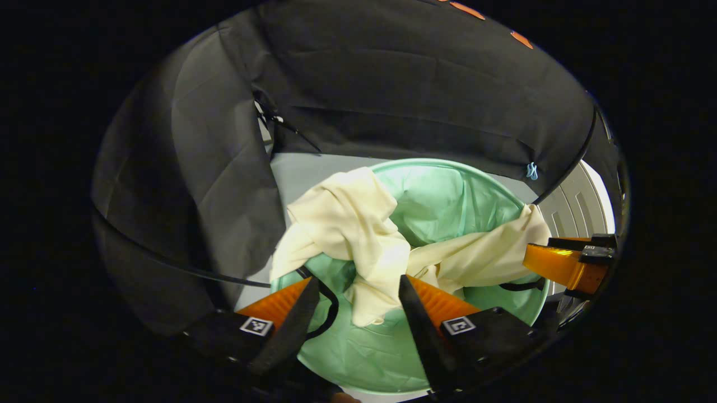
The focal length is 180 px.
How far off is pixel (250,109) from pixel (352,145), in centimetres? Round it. I get 56 cm.
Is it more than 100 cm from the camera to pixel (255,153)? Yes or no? No.
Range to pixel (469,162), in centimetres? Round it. Depth: 92 cm.
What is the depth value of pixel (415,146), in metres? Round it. Pixel (415,146) sits about 0.89 m away.
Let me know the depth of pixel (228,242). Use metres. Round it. Approximately 0.51 m.
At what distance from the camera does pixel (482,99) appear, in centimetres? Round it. Its depth is about 52 cm.
